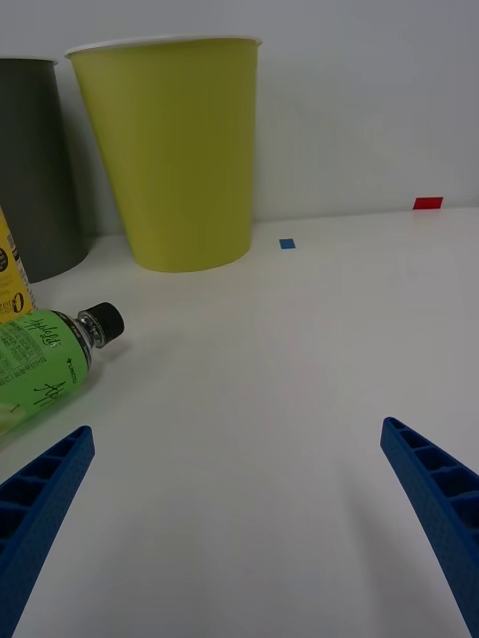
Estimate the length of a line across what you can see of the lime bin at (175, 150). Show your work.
Real size: about 23.0 cm
Opposite edges: (162, 39), (162, 271)
Size in the image = 271 - 39 = 232 px
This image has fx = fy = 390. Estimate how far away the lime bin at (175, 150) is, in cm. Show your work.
Distance = focal length * real size / size in the image = 390 * 23.0 / 232 = 38.7 cm
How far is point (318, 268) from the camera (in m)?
0.451
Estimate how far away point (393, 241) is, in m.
0.509
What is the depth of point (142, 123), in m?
0.372
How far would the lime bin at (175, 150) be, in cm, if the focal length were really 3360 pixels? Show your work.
Distance = focal length * real size / size in the image = 3360 * 23.0 / 232 = 333.1 cm
